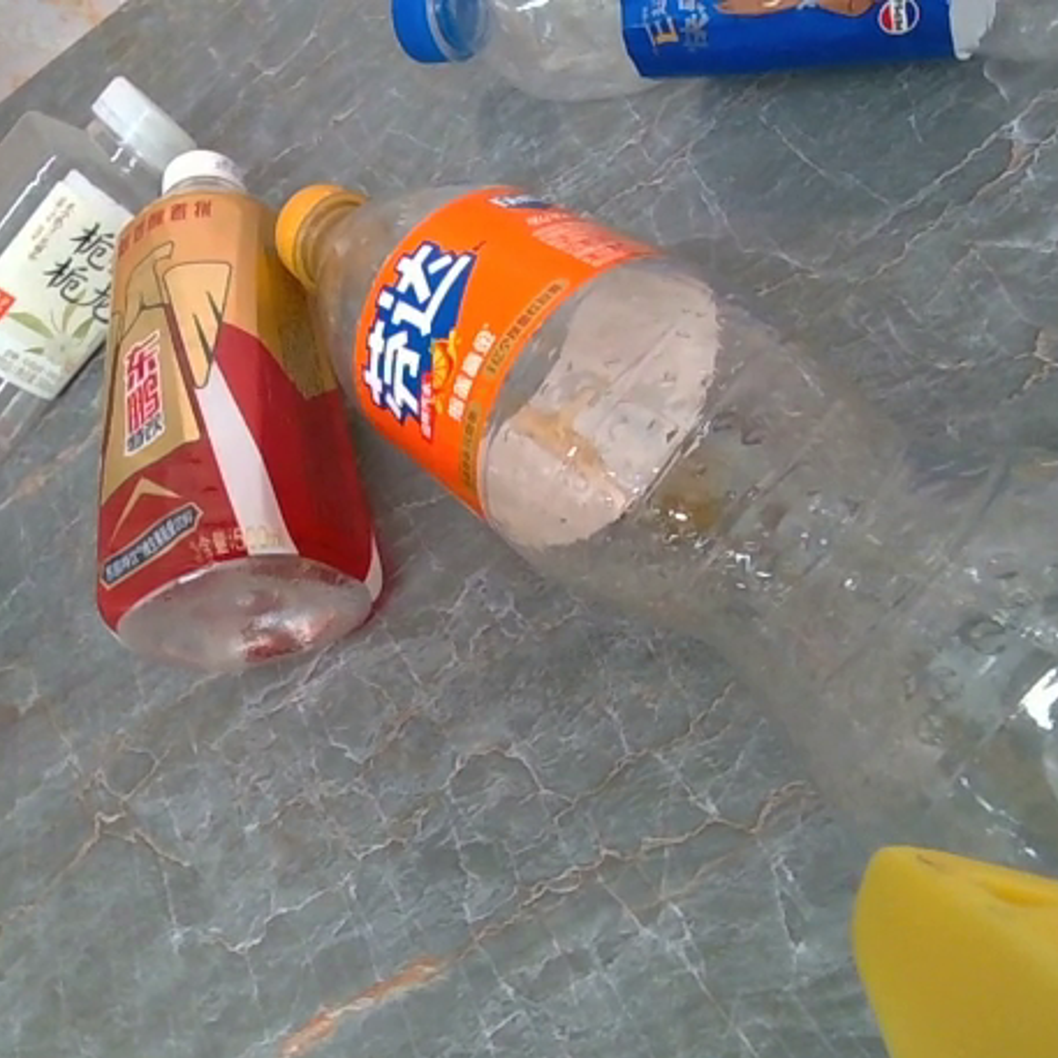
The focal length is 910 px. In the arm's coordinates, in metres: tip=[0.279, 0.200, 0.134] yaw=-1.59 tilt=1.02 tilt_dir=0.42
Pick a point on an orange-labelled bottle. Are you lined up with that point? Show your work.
Orange-labelled bottle: pixel (556, 373)
Where the gripper would land if lowered straight down: (739, 922)
Offset right in the picture ≈ -0.001 m
Offset up in the picture ≈ 0.094 m
Picture right, in the arm's axes = (cos(yaw), sin(yaw)) = (cos(-1.59), sin(-1.59)) = (-0.019, -1.000)
Picture up, in the arm's axes = (-sin(yaw), cos(yaw)) = (1.000, -0.019)
Move = offset right × picture right + offset up × picture up = -0.001 × (-0.019, -1.000) + 0.094 × (1.000, -0.019) = (0.094, -0.001) m
Target = tip + move = (0.279, 0.200) + (0.094, -0.001) = (0.373, 0.199) m
Distance to move = √(0.094² + (-0.001)²) = 0.094 m
Lined up (within 0.02 m)? 0.094 ≥ 0.02, so no
